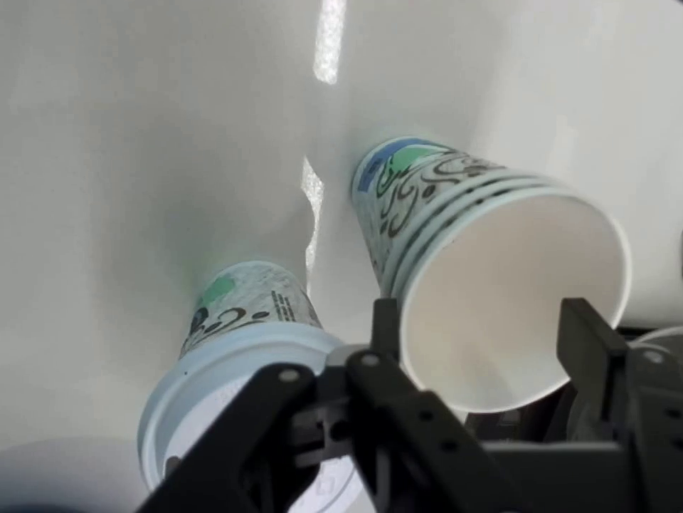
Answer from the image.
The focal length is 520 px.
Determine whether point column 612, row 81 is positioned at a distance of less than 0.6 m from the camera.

yes

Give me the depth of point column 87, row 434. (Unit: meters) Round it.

~0.33 m

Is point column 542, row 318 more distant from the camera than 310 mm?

no

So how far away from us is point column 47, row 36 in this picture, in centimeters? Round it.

~23 cm

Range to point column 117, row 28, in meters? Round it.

~0.23 m

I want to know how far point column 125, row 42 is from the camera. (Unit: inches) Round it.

~9 in

